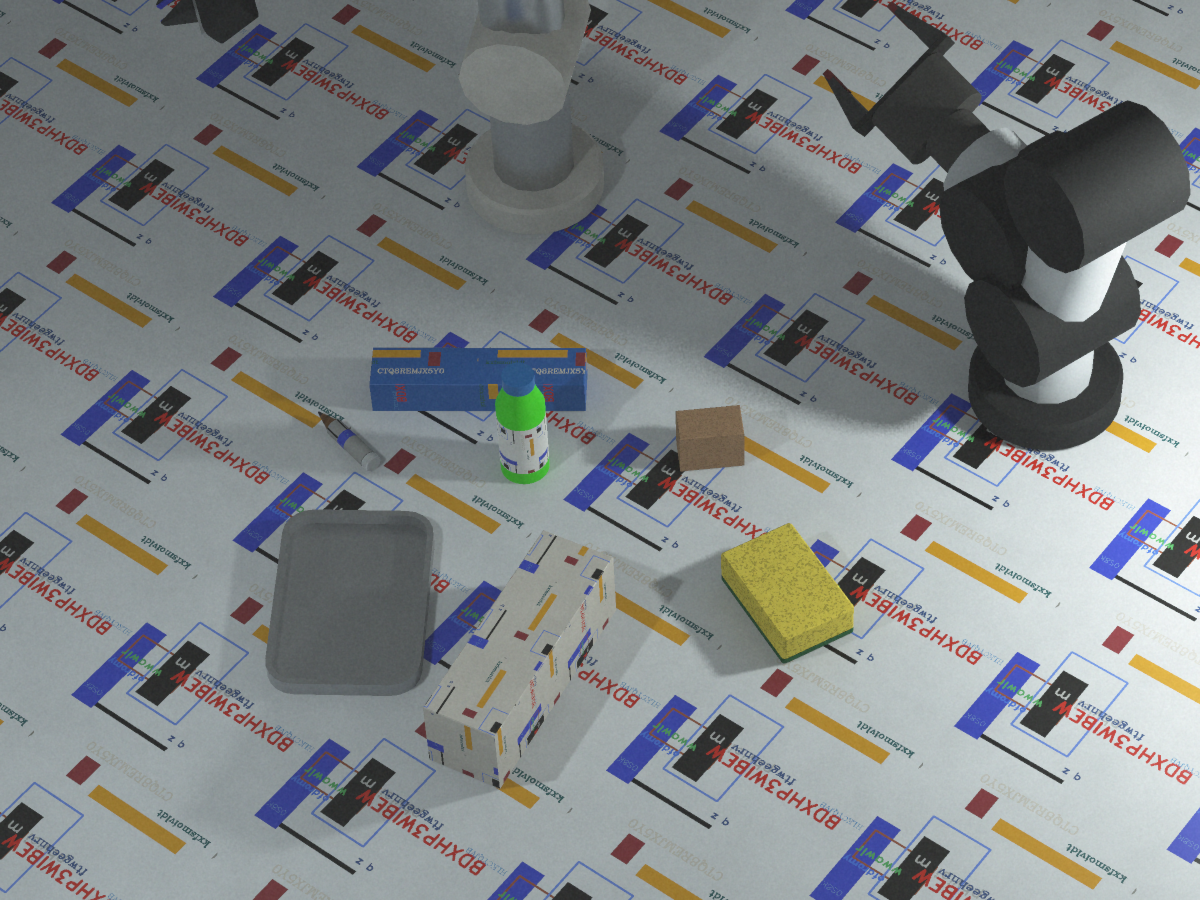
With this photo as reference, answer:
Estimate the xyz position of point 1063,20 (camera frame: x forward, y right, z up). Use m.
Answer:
(3.704, 0.479, 0.444)

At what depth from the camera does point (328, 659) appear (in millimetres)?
3206

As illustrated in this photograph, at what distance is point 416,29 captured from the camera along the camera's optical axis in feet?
12.24

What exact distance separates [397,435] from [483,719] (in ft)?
1.33

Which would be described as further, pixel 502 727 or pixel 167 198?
pixel 167 198

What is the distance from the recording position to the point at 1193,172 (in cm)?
355.8

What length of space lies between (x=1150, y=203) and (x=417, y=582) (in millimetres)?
743

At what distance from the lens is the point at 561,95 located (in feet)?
11.12

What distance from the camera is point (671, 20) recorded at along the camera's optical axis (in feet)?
12.22

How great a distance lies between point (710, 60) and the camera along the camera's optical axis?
368.5 cm

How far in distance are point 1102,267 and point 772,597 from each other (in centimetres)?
41.3

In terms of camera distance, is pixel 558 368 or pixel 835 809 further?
pixel 558 368

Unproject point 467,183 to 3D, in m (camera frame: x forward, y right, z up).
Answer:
(3.548, -0.131, 0.264)

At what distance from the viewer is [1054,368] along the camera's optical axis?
325.2 centimetres

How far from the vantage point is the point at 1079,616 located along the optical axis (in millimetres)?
3210

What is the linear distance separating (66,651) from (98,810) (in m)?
0.18

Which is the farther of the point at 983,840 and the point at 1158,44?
the point at 1158,44
